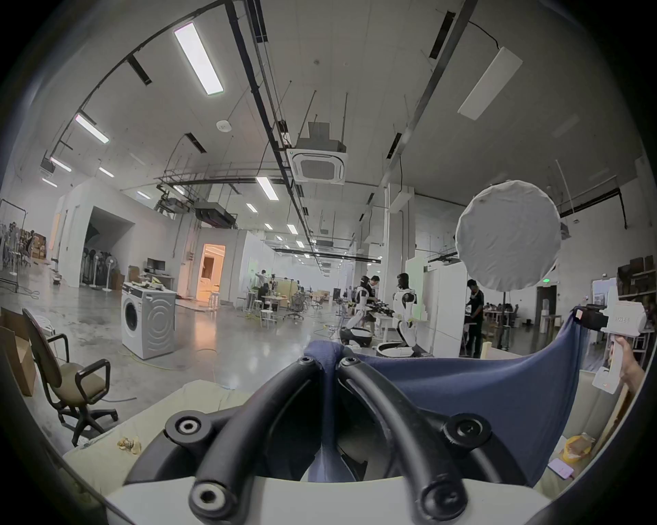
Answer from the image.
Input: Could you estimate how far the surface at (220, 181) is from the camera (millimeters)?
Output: Roughly 4613 millimeters from the viewpoint.
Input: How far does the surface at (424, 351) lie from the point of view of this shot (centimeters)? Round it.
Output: Roughly 351 centimeters from the viewpoint.
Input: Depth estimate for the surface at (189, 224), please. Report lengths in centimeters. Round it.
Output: Close to 602 centimeters.
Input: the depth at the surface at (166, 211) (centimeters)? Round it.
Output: Depth: 542 centimeters.
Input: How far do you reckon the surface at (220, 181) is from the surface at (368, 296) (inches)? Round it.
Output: Just about 194 inches.
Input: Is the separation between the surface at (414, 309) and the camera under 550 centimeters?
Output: Yep
